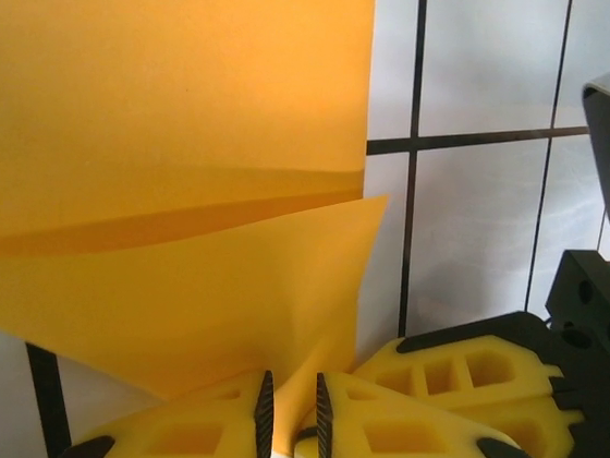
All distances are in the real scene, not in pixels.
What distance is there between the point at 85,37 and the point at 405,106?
0.082 metres

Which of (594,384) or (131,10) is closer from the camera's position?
(131,10)

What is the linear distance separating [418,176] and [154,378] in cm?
9.2

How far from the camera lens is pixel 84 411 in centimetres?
7.5

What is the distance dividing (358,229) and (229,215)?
38 mm

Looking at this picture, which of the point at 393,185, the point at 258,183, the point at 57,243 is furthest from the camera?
the point at 393,185

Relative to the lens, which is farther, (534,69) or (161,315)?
(534,69)

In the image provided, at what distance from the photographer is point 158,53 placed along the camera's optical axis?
2.84 inches

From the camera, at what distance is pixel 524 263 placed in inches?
7.76

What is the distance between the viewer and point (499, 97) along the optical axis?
0.152m

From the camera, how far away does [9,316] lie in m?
0.060

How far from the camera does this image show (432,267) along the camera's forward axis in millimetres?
145

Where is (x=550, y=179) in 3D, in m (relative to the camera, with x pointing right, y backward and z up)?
(0.111, -0.198, 0.022)

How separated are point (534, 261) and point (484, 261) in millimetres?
51

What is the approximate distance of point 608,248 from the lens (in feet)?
0.938

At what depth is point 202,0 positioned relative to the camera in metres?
0.075

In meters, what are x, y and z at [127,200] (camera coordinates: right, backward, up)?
(-0.031, -0.073, 0.005)

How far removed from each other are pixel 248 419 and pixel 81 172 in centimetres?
4.8

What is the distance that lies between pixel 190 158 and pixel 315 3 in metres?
0.044

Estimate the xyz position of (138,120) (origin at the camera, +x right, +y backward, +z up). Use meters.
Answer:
(-0.028, -0.072, 0.018)

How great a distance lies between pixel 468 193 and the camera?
5.98 inches

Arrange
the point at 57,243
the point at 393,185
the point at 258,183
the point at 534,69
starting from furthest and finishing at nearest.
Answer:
the point at 534,69 → the point at 393,185 → the point at 258,183 → the point at 57,243

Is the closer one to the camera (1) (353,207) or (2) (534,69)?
(1) (353,207)
